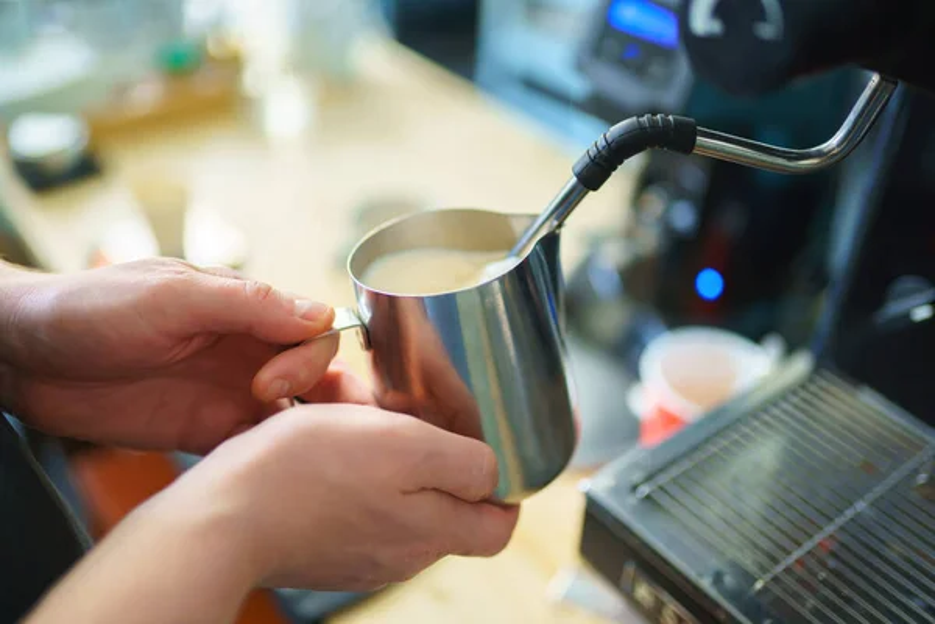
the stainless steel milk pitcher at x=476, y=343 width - 88 millimeters
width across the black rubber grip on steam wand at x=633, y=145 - 14 millimeters
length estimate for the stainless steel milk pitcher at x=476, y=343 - 126 millimeters
